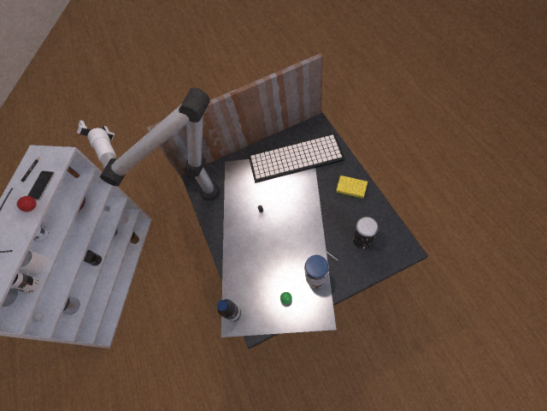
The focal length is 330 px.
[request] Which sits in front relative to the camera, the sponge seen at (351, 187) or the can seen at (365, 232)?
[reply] can
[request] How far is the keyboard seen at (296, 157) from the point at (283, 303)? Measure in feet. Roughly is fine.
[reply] 2
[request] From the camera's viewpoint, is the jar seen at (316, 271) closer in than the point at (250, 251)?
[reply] yep
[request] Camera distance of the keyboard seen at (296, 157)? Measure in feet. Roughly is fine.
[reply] 4
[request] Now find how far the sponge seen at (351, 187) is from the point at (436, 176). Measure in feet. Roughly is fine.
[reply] 4
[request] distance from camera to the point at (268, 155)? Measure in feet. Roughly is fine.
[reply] 4
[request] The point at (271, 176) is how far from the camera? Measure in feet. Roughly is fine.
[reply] 4
